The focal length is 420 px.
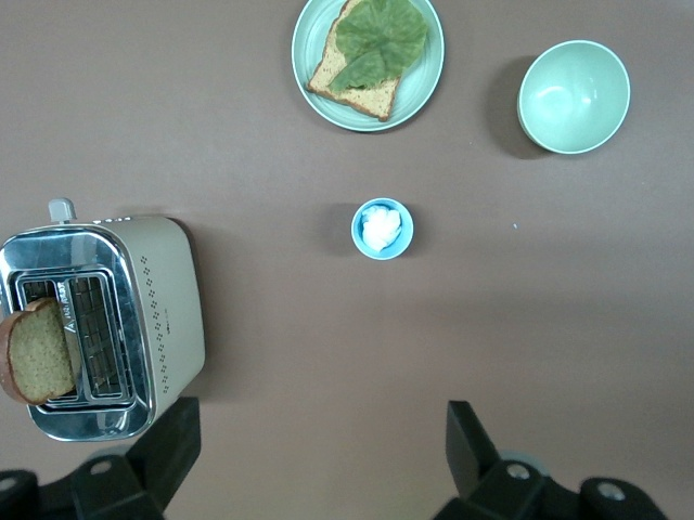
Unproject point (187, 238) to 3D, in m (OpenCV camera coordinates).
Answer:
(-0.240, -0.038, 0.616)

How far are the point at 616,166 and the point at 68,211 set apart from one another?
0.709 metres

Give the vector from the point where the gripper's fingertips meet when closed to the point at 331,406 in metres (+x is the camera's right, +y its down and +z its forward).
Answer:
(-0.019, 0.159, 0.489)

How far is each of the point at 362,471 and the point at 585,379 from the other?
37.2 cm

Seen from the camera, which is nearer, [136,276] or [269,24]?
[136,276]

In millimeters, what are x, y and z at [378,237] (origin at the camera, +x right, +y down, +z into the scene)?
(38, -36, 567)

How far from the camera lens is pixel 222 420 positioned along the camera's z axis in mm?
664

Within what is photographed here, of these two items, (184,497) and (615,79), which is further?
(184,497)

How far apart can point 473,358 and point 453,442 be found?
521 millimetres

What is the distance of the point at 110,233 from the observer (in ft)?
1.474

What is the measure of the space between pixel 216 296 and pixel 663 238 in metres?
0.653

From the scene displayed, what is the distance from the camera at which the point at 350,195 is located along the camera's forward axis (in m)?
0.601

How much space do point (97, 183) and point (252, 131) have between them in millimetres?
243

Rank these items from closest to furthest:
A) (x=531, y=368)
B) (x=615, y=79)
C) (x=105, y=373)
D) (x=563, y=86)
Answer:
(x=105, y=373) < (x=615, y=79) < (x=563, y=86) < (x=531, y=368)

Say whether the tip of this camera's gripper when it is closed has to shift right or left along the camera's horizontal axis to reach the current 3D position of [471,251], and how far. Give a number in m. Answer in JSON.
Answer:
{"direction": "right", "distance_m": 0.185}

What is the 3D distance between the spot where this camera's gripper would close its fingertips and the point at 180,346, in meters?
0.436

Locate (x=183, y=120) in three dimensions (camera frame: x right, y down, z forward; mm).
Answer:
(-235, -204, 591)

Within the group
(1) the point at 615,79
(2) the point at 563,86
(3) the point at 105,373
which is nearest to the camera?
(3) the point at 105,373

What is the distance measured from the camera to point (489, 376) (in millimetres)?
636

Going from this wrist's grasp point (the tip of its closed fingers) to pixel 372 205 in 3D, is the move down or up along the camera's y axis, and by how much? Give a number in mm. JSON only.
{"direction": "up", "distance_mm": 143}

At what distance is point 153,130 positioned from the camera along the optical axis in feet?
1.949

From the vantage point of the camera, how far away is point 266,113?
0.585m

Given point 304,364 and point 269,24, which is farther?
point 304,364

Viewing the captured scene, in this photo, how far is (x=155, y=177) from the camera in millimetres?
605

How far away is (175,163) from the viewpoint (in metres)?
0.600

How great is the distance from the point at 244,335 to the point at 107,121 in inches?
14.37

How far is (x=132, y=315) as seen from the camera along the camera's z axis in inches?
17.98
